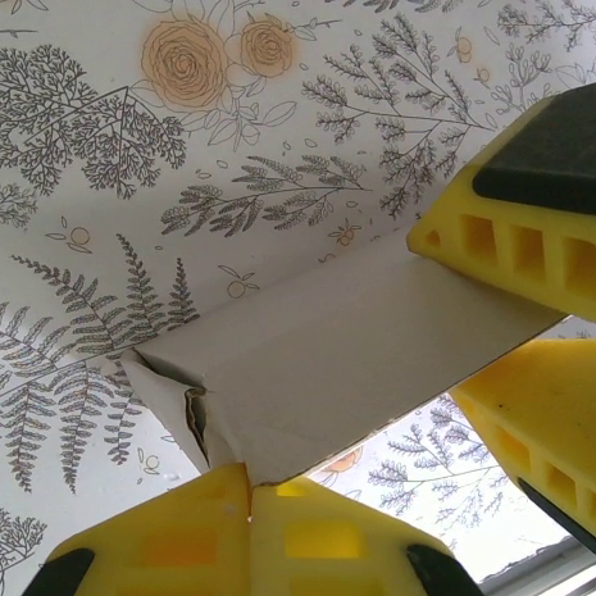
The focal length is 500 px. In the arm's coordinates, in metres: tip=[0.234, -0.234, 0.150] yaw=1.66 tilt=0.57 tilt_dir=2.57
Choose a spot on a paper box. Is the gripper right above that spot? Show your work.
Paper box: at (286, 377)
Spot straight below the gripper: (142, 390)
Error right in the picture ≈ 0.009 m
Error up in the picture ≈ 0.020 m
Picture right, in the arm's axes = (cos(yaw), sin(yaw)) = (cos(1.66), sin(1.66)) = (-0.089, 0.996)
Picture up, in the arm's axes = (-sin(yaw), cos(yaw)) = (-0.996, -0.089)
Move = error right × picture right + error up × picture up = 0.009 × (-0.089, 0.996) + 0.020 × (-0.996, -0.089) = (-0.021, 0.007) m
Goal = tip + move = (0.234, -0.234) + (-0.021, 0.007) = (0.213, -0.227) m
Length of the move = √((-0.021)² + 0.007²) = 0.022 m
Lined up (within 0.02 m)? 0.022 ≥ 0.02, so no
